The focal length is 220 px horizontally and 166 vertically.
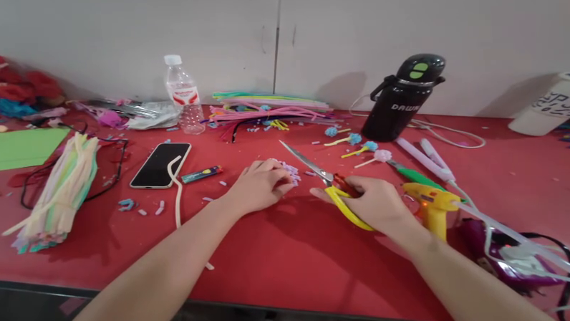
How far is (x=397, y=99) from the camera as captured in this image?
48.2 cm

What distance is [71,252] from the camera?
0.920 feet

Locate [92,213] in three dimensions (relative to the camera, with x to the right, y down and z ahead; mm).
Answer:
(-317, 116, 332)

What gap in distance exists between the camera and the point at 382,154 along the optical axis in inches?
19.20

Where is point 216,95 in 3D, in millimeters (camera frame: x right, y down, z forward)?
(-186, -234, 577)

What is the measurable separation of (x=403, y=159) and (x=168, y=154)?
51.1cm

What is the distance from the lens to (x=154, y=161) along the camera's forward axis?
42.4 centimetres

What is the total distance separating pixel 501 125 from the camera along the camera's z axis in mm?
694

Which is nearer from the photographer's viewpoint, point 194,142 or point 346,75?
point 194,142

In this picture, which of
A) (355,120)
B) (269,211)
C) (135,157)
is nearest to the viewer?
(269,211)

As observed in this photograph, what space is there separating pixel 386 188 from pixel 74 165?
0.520m

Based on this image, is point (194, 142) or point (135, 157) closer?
point (135, 157)

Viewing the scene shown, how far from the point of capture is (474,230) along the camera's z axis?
1.168 ft

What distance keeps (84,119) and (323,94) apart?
0.673 metres

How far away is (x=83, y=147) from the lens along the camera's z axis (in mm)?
409

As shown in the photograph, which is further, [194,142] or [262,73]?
[262,73]

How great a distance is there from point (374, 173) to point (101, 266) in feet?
1.604

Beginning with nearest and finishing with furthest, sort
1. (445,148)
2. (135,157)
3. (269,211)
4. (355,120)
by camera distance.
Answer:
(269,211)
(135,157)
(445,148)
(355,120)

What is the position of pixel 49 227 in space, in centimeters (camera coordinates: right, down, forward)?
(-31.6, 12.0, 26.3)

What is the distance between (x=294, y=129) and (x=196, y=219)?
1.313ft

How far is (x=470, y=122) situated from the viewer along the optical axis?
0.689 meters

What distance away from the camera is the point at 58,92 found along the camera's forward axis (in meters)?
0.556

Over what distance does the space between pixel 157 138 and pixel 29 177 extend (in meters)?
0.256
